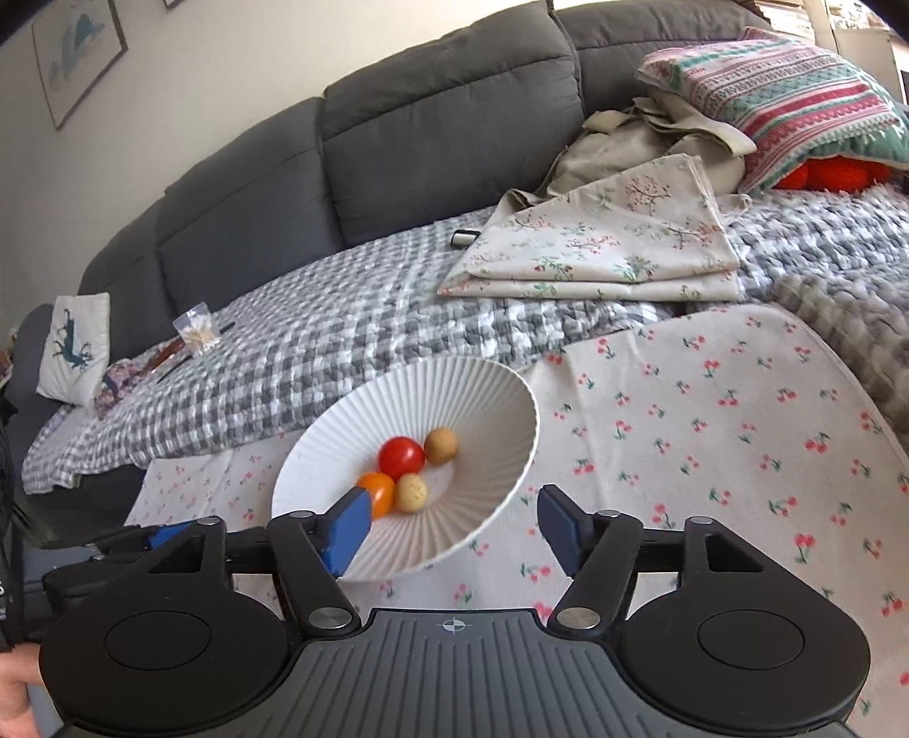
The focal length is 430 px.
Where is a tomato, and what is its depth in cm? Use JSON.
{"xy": [402, 457], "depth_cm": 31.3}
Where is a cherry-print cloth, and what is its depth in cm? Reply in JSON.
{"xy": [727, 413], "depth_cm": 25.0}
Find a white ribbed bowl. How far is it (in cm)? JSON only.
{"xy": [478, 398], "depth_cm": 33.8}
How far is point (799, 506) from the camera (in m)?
0.18
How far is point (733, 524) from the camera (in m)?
0.20
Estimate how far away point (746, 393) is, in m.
0.25
